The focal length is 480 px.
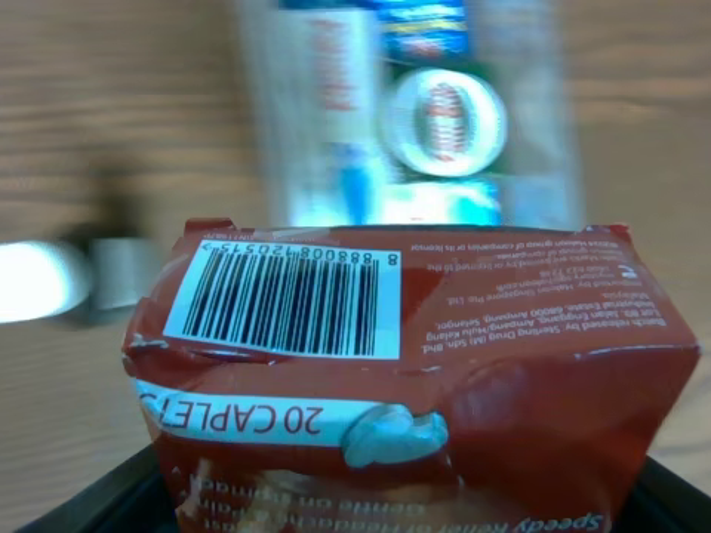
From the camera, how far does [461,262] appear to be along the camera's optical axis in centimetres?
6.5

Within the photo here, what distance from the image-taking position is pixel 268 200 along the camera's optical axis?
0.302 meters

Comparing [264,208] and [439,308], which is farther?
[264,208]

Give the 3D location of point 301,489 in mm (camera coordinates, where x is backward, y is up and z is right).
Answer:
(-56, -26, -6)

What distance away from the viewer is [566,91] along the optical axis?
316mm

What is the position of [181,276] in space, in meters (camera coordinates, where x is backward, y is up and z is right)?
(-0.064, -0.001, -0.023)

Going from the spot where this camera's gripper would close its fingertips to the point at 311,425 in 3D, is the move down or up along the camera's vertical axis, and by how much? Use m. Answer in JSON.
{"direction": "up", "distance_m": 0.016}

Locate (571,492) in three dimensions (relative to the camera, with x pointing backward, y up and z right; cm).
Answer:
(-5.9, -2.9, 2.7)

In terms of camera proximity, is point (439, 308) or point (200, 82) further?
point (200, 82)

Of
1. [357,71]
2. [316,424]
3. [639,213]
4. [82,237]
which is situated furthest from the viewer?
[639,213]

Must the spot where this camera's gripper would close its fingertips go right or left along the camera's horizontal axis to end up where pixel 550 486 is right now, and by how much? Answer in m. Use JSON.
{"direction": "right", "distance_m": 0.021}

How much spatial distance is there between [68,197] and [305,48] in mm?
169

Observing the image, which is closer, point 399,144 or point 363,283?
point 363,283

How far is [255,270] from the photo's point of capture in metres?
0.064

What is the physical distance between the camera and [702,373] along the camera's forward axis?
328 mm

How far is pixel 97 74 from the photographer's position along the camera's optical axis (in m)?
0.292

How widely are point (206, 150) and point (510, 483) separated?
282 mm

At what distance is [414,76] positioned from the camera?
249 millimetres

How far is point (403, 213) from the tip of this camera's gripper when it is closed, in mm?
171

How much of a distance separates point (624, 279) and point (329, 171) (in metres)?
0.194

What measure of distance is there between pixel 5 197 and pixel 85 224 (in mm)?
47

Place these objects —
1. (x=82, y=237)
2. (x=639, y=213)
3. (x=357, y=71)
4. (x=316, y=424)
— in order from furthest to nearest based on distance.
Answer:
(x=639, y=213)
(x=82, y=237)
(x=357, y=71)
(x=316, y=424)

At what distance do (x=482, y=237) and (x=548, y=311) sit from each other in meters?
0.015

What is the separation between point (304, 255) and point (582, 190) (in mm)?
304

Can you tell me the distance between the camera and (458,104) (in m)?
0.250

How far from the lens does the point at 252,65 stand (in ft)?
0.983

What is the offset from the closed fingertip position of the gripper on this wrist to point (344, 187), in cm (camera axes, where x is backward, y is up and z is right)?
(-15.0, 7.4, -0.9)
